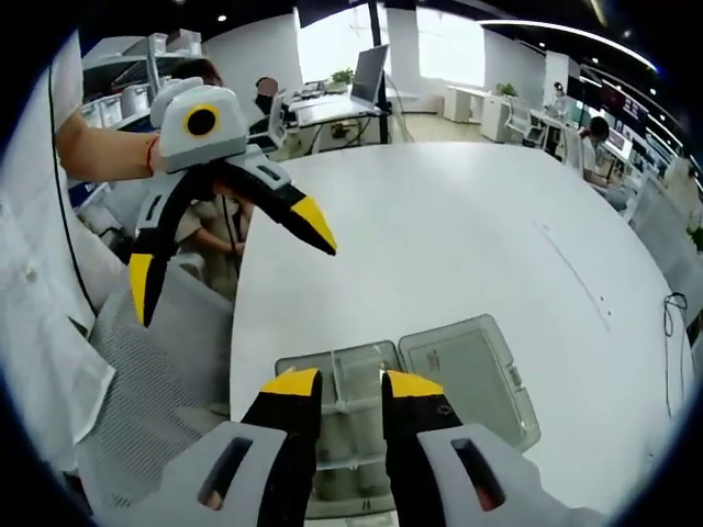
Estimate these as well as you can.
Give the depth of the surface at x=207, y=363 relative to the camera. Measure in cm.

23.0 cm.

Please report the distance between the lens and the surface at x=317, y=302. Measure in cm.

29.5 cm.

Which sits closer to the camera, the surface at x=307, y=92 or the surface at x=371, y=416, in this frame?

The surface at x=371, y=416.

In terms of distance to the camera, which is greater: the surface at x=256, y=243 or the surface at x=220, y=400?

The surface at x=256, y=243.

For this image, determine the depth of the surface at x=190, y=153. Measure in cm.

12.5 cm.

